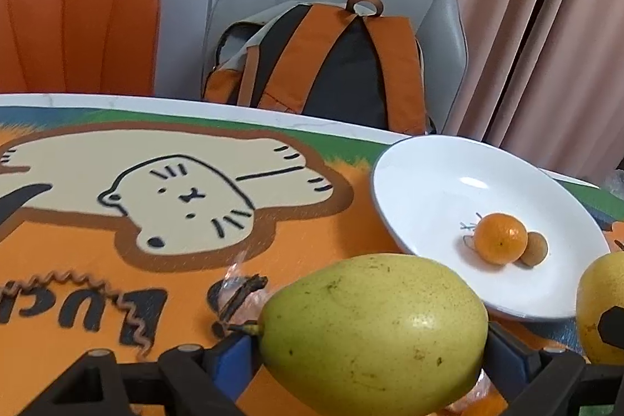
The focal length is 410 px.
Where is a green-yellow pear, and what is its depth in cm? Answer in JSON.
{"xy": [375, 338], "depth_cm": 11.3}
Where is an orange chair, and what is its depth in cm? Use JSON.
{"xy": [63, 16], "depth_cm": 61.8}
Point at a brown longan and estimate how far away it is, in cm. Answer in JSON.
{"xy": [534, 247], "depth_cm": 30.3}
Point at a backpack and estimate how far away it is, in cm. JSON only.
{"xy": [321, 64], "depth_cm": 59.7}
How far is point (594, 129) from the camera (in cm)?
166.8
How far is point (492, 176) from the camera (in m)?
0.37
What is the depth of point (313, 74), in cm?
59.0
